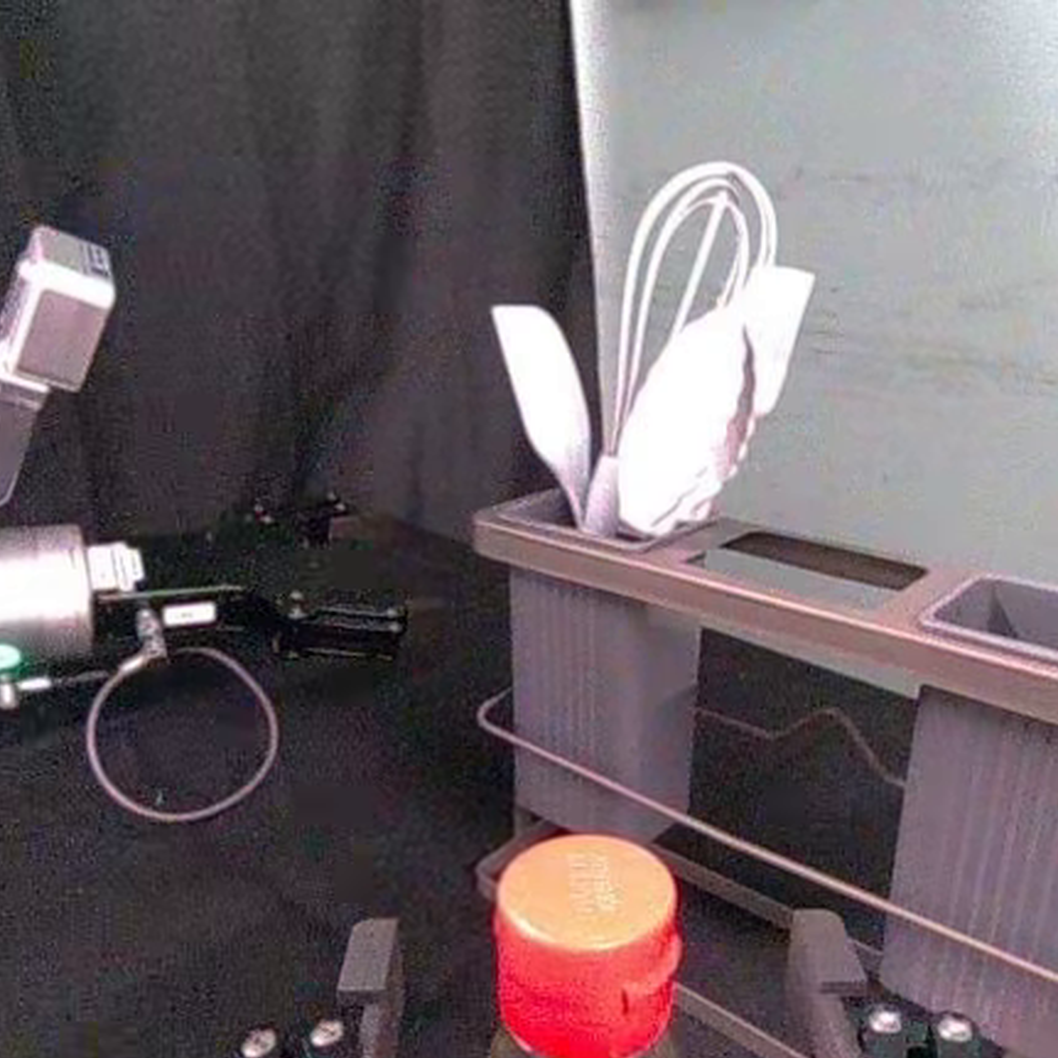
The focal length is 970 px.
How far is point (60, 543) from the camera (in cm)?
39.9
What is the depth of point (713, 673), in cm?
57.8
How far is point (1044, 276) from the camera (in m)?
0.705
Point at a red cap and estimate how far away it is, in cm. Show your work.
Position in the image: (587, 902)
Opposite edges: (499, 949), (678, 949)
Apparent size = 678 - 499 = 179 px
Actual size ≈ 2.9 cm
Depth = focal length · actual size / apparent size = 970 · 2.9 / 179 = 15.7 cm
